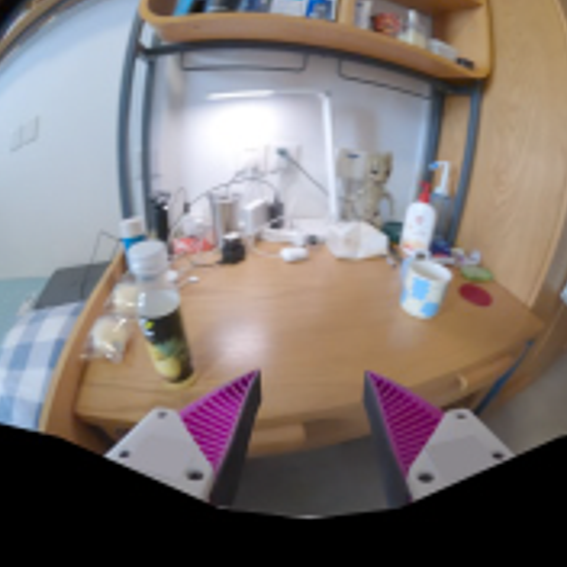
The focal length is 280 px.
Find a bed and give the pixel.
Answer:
[8, 355]

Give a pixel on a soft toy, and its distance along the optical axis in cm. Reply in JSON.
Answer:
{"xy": [365, 188], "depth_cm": 69.4}

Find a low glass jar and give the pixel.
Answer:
[111,330]

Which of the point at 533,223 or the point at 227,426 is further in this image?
the point at 533,223

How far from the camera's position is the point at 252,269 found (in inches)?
24.02

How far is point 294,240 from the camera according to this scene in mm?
714

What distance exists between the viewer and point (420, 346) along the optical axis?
40.6 centimetres

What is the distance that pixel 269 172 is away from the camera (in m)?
0.746

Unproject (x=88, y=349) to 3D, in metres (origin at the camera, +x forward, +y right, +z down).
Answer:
(0.328, -0.289, 0.102)

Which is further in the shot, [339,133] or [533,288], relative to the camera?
[339,133]

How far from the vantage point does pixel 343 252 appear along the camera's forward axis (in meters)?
0.646

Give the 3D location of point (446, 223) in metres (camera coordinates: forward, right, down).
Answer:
(0.746, 0.496, -0.178)

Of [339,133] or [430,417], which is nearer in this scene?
[430,417]

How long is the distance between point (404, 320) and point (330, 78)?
2.186 feet

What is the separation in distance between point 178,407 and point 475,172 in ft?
2.827

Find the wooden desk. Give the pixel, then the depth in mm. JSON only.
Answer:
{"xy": [288, 339], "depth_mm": 422}

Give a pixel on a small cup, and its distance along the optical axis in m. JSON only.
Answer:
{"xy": [426, 288], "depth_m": 0.433}

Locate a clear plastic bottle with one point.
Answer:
[162,323]

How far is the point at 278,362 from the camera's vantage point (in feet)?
1.252

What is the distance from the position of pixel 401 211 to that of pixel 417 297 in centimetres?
54.5

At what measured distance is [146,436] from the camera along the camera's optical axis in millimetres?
81

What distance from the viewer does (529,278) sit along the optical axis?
0.474 meters

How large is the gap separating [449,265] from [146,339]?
71.3 centimetres
